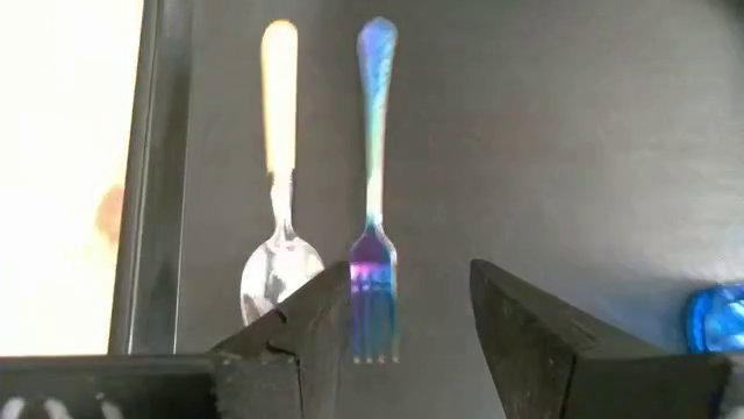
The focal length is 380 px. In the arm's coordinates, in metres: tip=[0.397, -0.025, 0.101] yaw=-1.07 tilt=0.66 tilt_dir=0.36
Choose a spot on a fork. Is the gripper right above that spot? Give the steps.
Fork: pixel (373, 261)
Spot straight below the gripper: (376, 297)
Offset right in the picture ≈ -0.001 m
Offset up in the picture ≈ 0.020 m
Picture right, in the arm's axes = (cos(yaw), sin(yaw)) = (cos(-1.07), sin(-1.07)) = (0.480, -0.877)
Picture up, in the arm's axes = (-sin(yaw), cos(yaw)) = (0.877, 0.480)
Move = offset right * picture right + offset up * picture up = -0.001 * (0.480, -0.877) + 0.020 * (0.877, 0.480) = (0.017, 0.010) m
Target = tip + move = (0.397, -0.025) + (0.017, 0.010) = (0.414, -0.015) m
Length of the move = sqrt(0.017^2 + 0.010^2) = 0.01972 m
Lined up (within 0.02 m)? 0.01972 < 0.02, so yes
